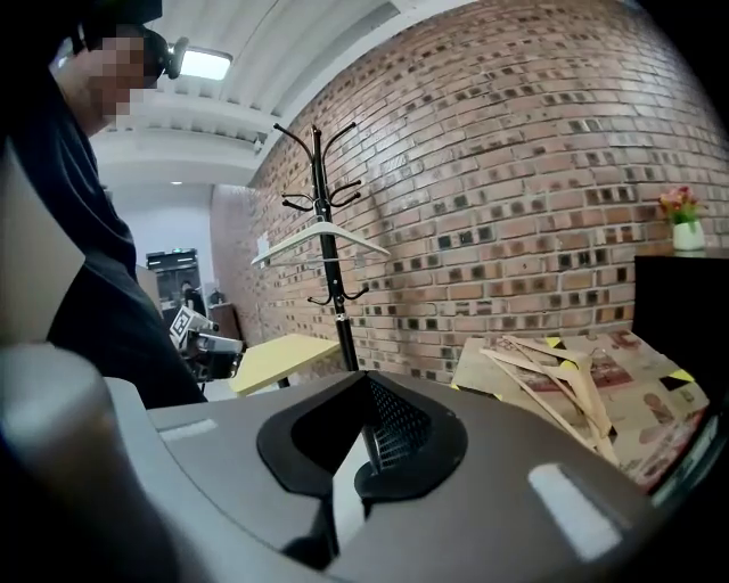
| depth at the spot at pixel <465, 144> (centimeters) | 44.7 |
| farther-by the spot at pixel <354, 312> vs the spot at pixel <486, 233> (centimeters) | 41.9 |
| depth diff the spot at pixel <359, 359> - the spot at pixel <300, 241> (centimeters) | 45.2 |
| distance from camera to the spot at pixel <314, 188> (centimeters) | 53.6 |
